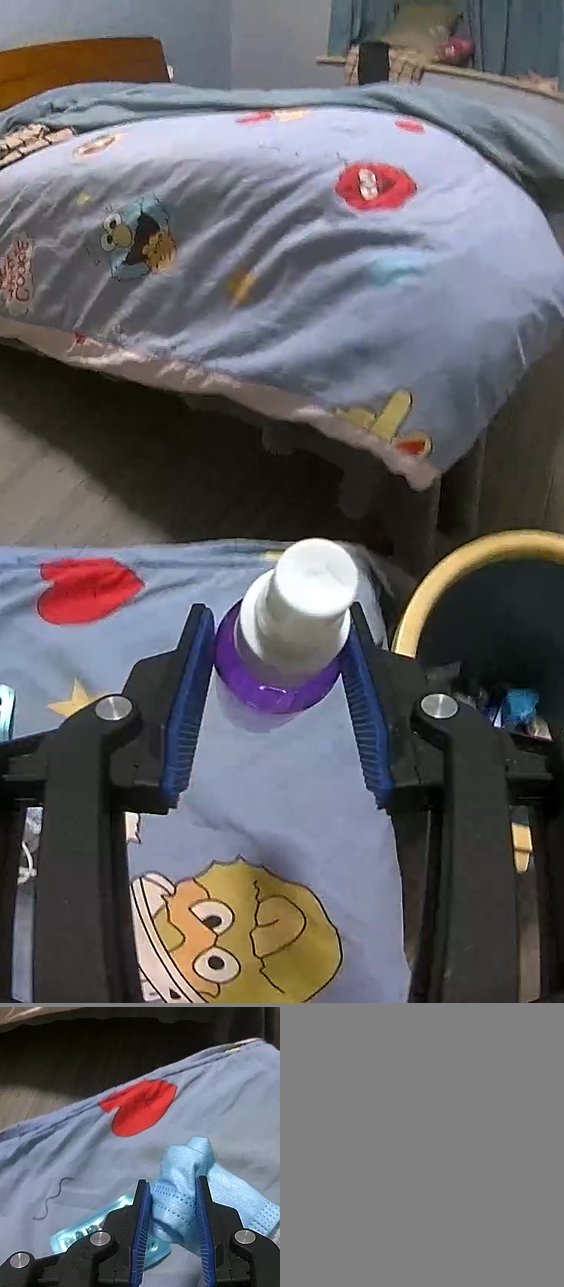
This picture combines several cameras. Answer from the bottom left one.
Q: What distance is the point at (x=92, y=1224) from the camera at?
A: 242 millimeters
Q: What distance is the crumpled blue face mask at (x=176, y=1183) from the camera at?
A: 119 millimeters
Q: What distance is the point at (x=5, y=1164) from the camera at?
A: 274 millimeters
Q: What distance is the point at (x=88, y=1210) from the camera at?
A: 254 millimeters
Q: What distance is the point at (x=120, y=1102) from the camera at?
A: 299 millimeters
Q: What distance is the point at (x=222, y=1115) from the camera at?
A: 291 millimeters
